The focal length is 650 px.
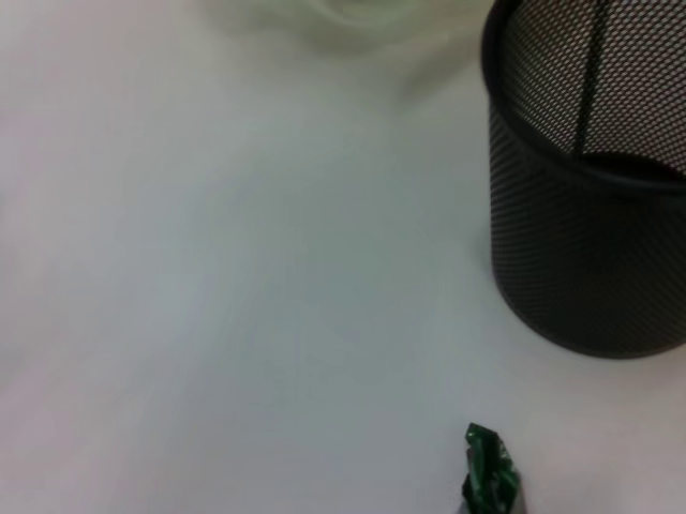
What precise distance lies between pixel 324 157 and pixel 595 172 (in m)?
0.156

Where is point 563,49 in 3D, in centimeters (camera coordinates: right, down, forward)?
(6.3, -6.2, 19.4)

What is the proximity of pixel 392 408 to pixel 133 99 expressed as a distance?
203 millimetres

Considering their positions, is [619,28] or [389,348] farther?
[389,348]

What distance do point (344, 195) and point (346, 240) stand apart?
0.072ft

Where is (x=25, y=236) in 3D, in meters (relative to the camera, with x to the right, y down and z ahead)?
(-0.145, -0.010, 0.292)

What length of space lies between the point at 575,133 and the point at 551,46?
5.0 cm

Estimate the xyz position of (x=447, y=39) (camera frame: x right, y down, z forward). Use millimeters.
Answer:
(45, -101, 299)

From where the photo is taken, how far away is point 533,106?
209 mm

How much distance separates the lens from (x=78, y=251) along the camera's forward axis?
11.11 inches

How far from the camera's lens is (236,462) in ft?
0.738

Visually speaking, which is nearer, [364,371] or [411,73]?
[364,371]

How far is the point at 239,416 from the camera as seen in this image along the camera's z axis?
0.233 m

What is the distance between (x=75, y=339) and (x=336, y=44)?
6.93 inches

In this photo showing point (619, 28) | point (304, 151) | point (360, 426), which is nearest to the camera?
point (619, 28)

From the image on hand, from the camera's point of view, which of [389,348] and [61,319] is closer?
[389,348]

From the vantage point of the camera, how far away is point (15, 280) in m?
0.282

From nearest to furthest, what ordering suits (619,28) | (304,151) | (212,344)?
(619,28), (212,344), (304,151)

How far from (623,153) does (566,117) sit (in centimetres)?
3.3

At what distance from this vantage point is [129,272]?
272 mm

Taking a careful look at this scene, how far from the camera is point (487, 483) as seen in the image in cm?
20.3

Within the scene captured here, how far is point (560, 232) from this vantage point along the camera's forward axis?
170 millimetres

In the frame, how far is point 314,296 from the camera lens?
250 mm
